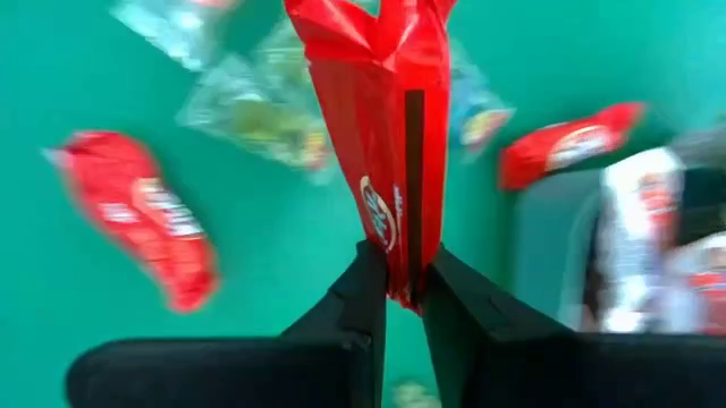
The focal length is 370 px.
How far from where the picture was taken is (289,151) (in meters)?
0.176

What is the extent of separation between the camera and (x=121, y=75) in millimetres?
156

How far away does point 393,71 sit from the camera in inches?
2.88

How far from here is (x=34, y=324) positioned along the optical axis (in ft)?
0.553

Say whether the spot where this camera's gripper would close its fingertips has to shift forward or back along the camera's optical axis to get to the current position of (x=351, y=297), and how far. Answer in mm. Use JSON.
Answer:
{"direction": "back", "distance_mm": 39}

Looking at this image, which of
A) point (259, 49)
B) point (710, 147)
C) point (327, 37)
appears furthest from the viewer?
point (710, 147)

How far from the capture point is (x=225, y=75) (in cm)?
16.3

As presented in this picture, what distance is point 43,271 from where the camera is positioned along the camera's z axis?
16.5 cm

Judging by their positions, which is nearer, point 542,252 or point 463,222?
point 542,252

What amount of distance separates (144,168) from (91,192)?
0.070 feet

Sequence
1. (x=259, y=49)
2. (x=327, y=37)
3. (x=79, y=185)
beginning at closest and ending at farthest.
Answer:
(x=327, y=37) < (x=79, y=185) < (x=259, y=49)

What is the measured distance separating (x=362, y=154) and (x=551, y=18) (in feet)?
0.629

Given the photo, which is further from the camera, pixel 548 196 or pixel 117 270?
pixel 548 196

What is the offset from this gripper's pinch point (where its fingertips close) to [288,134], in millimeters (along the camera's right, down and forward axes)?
(-45, -51, 65)

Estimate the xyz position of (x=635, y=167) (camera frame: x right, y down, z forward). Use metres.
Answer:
(0.134, -0.018, 0.178)

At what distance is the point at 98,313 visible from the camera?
17.6cm

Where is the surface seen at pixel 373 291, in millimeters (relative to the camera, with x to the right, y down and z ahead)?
(2, 18, 73)

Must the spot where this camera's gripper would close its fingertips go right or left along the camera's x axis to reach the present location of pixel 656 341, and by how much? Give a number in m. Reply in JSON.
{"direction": "right", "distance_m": 0.018}

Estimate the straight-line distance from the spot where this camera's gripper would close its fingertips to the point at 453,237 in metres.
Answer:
0.126

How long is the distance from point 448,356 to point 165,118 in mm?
156

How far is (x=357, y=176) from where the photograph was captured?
0.093 meters

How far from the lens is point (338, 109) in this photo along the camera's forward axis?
0.283 ft

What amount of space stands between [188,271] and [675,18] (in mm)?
331

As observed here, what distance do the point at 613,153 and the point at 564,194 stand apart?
0.291 ft

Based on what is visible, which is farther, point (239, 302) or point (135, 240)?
point (239, 302)

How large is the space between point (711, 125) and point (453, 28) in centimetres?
23.1

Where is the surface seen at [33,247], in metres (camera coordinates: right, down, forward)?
(-0.146, 0.020, 0.162)
